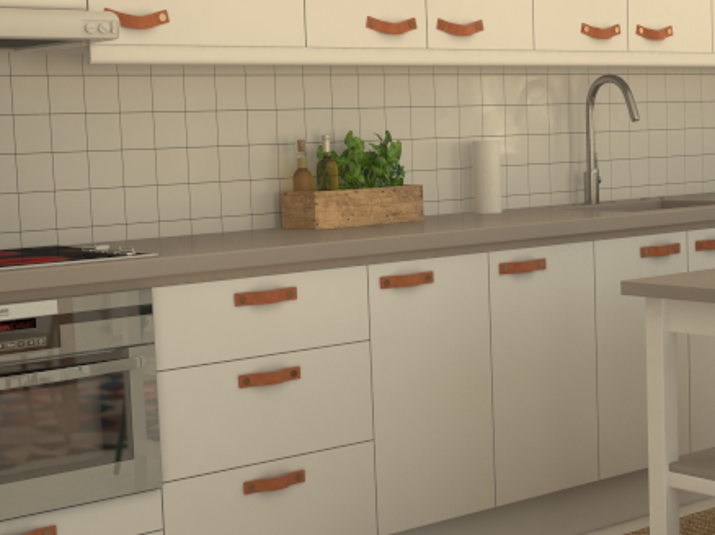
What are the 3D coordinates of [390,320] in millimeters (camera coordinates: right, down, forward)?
(85, 134, 3647)

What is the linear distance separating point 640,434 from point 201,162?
4.94 feet

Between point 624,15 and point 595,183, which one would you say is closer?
point 624,15

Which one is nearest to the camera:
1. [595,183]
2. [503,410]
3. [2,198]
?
[2,198]

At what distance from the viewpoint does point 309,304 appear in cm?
350

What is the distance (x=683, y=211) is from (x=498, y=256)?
2.36ft

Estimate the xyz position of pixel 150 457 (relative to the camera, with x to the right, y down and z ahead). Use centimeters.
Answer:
(-46, 42, 325)

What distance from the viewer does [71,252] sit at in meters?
3.41

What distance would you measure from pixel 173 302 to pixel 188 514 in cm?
49

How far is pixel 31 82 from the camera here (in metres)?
3.64

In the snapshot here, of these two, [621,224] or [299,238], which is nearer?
[299,238]

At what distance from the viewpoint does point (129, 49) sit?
3.43 metres

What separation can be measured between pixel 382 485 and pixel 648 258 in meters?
1.12

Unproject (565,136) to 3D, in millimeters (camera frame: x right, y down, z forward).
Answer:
(689, -434, 4755)

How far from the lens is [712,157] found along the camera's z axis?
5.21 meters

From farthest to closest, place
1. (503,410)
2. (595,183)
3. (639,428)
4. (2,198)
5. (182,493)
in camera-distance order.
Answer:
(595,183) → (639,428) → (503,410) → (2,198) → (182,493)

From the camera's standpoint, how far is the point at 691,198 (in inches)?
191

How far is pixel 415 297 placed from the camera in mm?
3691

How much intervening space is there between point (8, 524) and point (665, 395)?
1.40m

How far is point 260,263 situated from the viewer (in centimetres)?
337

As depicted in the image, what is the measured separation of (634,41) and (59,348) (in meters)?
2.18

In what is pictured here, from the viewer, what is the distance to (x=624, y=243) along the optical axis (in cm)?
414

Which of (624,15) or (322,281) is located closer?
(322,281)
